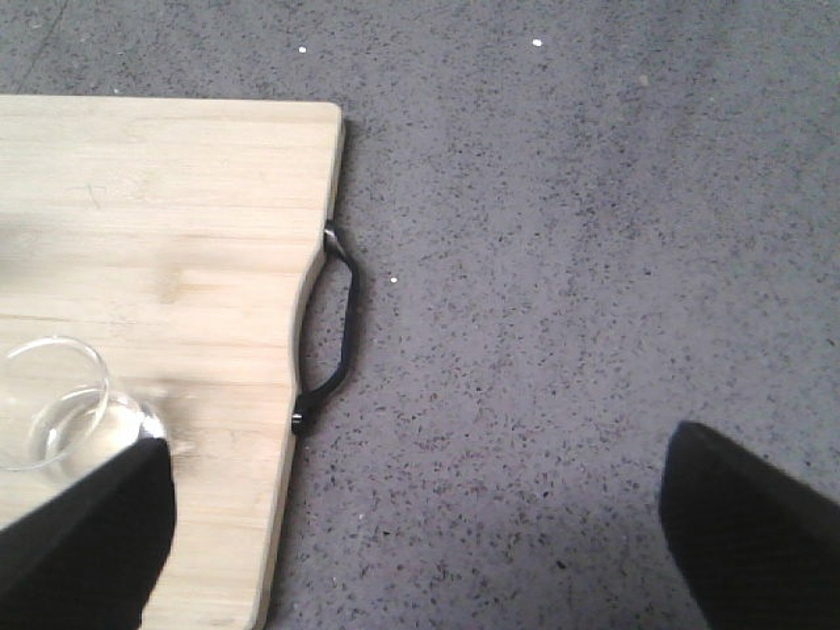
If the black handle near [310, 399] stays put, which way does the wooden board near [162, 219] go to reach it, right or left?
Right
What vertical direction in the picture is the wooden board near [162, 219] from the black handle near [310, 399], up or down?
Up
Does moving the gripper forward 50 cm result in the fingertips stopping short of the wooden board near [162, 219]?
Nope
